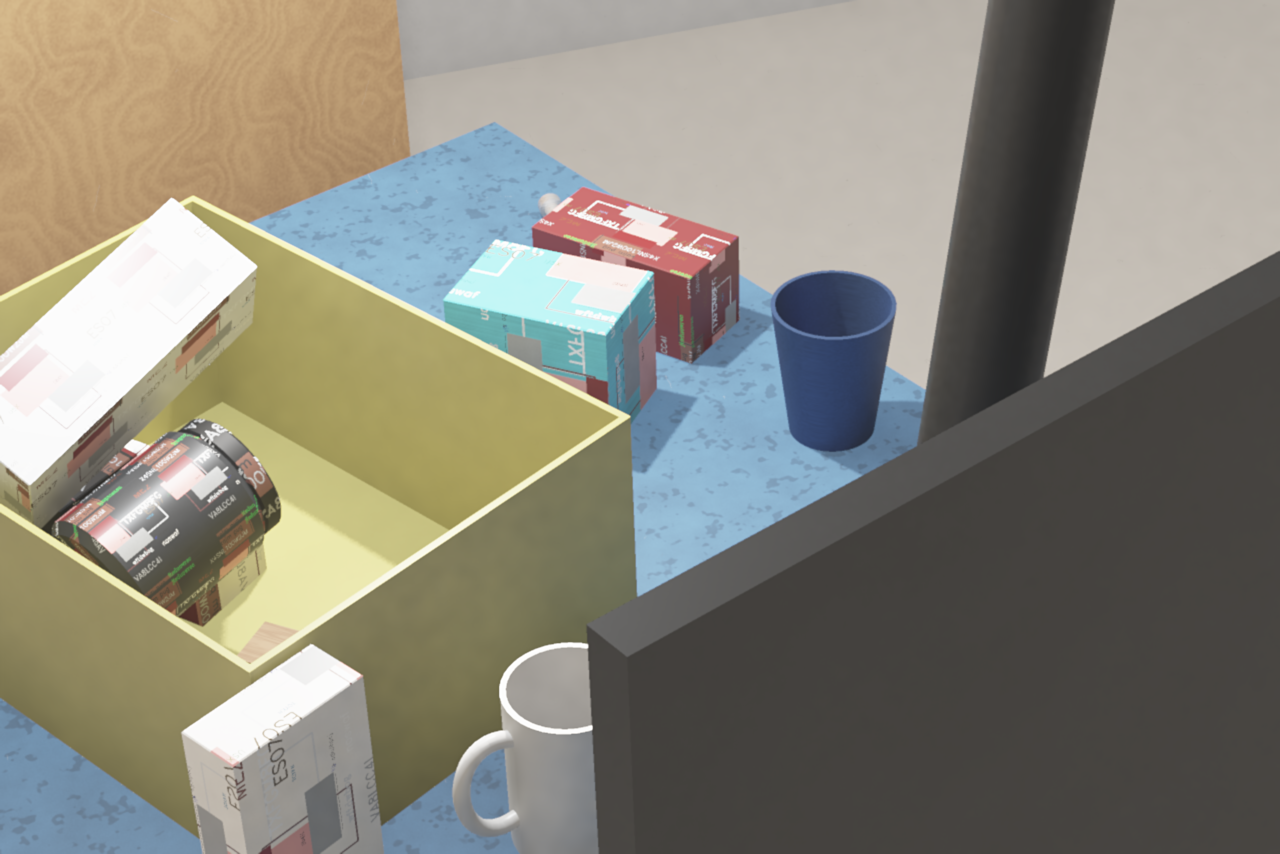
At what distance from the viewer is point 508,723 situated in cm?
147.6

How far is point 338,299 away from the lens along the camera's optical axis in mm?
1736

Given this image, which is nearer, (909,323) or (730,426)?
(730,426)

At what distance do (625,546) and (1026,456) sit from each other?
2.484 ft

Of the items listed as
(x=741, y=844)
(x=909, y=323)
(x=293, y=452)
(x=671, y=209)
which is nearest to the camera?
(x=741, y=844)

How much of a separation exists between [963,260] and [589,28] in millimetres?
3072

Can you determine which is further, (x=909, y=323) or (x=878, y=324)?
(x=909, y=323)

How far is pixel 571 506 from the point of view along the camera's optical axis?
1.576 m

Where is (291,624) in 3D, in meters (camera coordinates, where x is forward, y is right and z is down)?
(1.700, -0.222, 0.126)

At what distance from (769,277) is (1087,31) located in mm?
2541

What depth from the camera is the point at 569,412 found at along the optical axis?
5.311 ft

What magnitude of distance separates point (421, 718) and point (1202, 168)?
2669mm

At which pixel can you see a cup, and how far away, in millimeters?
[838, 366], 1783 millimeters

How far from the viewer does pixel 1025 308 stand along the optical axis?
4.283 ft

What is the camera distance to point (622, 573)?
1.645m

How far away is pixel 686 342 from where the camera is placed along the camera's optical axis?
191.8cm

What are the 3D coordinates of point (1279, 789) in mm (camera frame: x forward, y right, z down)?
(1133, 272, 154)

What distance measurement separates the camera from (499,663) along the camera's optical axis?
1.582 metres
